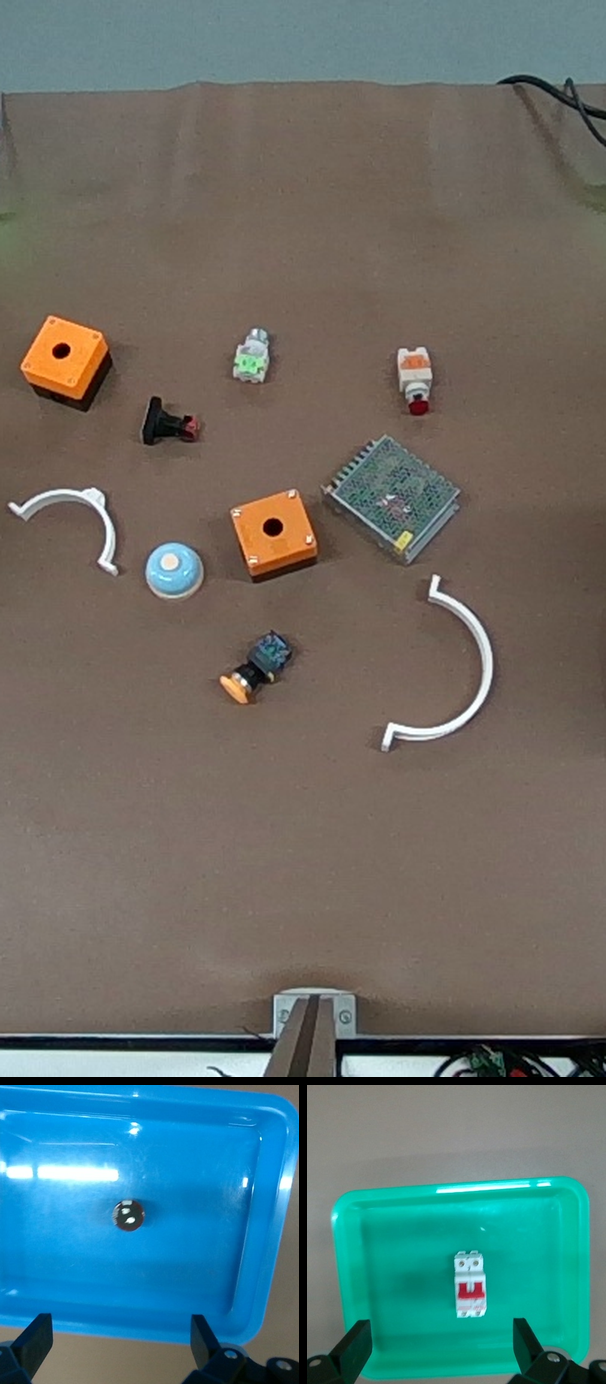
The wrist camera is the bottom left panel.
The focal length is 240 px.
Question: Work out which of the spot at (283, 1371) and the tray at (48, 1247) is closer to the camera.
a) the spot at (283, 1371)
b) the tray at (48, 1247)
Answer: a) the spot at (283, 1371)

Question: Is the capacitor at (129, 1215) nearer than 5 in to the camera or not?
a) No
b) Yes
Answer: a) No

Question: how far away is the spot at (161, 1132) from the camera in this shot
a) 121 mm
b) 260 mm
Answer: b) 260 mm

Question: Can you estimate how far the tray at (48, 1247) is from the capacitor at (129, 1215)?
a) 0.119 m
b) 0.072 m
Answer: a) 0.119 m

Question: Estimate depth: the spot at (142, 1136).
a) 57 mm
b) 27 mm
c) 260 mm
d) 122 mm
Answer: c) 260 mm

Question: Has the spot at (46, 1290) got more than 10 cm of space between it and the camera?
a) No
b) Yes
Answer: b) Yes

